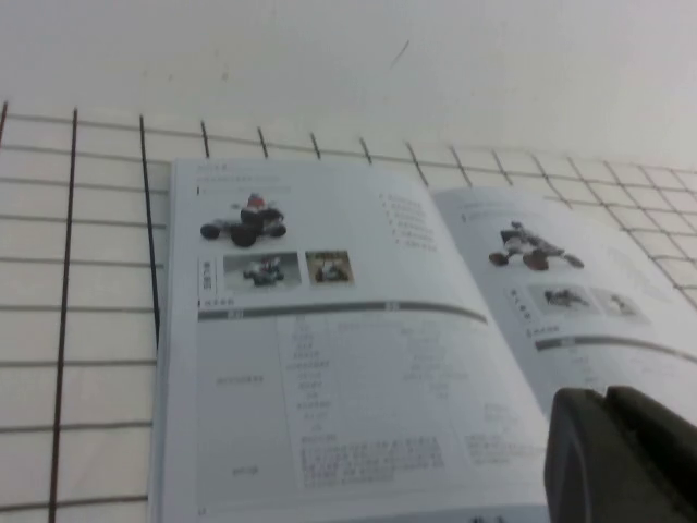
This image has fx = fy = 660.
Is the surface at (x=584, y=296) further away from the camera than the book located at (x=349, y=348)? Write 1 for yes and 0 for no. 1
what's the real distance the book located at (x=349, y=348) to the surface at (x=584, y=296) 19.8cm
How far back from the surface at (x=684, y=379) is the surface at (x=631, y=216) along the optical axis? 22.9cm
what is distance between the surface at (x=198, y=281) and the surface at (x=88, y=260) 7.0cm
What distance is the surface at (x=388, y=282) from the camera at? 42.2cm
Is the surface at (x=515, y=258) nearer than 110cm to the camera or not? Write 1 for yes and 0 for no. 1
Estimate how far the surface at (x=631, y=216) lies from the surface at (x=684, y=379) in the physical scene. 26.9cm
